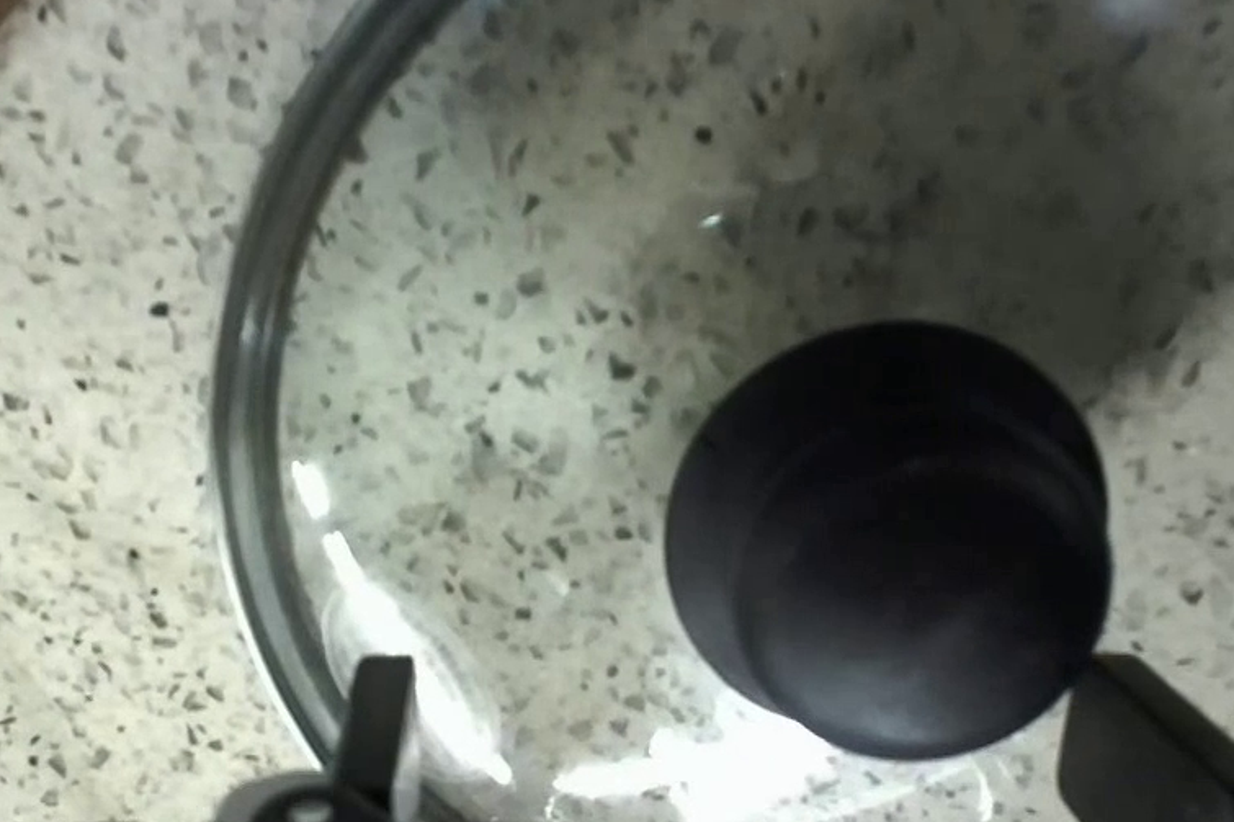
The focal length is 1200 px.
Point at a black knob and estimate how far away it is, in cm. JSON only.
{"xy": [909, 554], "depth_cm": 13.1}
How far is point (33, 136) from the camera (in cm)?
17.9
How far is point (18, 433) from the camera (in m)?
0.196
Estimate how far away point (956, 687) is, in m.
0.136
